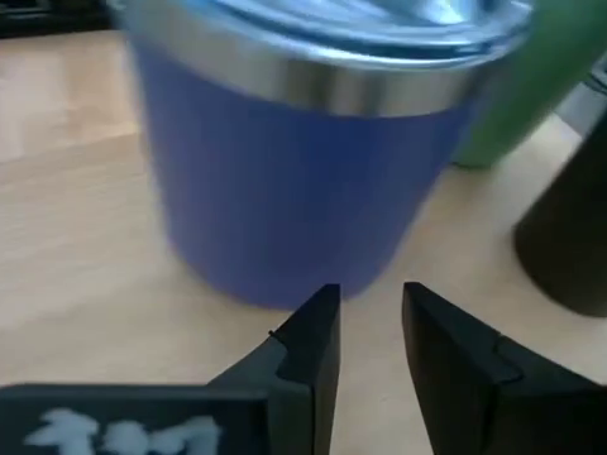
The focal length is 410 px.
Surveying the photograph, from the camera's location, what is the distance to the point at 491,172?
0.214 meters

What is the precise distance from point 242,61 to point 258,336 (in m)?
0.100

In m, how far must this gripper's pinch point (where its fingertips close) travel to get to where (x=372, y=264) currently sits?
0.036

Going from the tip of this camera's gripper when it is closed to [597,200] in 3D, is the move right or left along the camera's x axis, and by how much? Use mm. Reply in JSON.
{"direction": "right", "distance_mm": 87}

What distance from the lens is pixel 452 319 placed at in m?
0.079

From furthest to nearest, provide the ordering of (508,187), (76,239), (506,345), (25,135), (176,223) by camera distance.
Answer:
(25,135), (508,187), (76,239), (176,223), (506,345)

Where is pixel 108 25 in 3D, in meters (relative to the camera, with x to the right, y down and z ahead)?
(-0.224, -0.232, 0.484)

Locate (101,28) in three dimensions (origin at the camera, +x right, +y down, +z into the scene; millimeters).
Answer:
(-230, -228, 481)

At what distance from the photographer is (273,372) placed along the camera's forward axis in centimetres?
6.0

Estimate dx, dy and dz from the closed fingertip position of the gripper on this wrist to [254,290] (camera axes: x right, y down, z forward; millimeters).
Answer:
(-34, 2, 33)

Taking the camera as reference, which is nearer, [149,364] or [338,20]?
[338,20]

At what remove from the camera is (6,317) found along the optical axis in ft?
0.452

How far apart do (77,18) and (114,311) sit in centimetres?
45.5

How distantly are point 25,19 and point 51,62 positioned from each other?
0.058 meters

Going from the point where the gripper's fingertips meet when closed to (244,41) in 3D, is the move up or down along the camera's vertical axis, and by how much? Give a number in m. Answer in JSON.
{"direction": "up", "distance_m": 0.049}

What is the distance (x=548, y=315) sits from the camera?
0.546 ft

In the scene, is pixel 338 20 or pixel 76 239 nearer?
pixel 338 20

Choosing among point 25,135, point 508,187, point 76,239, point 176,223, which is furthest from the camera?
point 25,135

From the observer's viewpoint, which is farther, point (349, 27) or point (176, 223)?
point (176, 223)

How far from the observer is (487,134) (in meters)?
0.188

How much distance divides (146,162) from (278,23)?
0.136 meters

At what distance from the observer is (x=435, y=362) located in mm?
78

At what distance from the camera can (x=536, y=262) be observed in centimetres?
17.0

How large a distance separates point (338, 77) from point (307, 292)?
8.7 centimetres

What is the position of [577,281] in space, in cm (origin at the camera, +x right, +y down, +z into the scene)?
(11.1, 2.2, 15.8)

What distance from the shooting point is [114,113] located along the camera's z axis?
0.406 metres
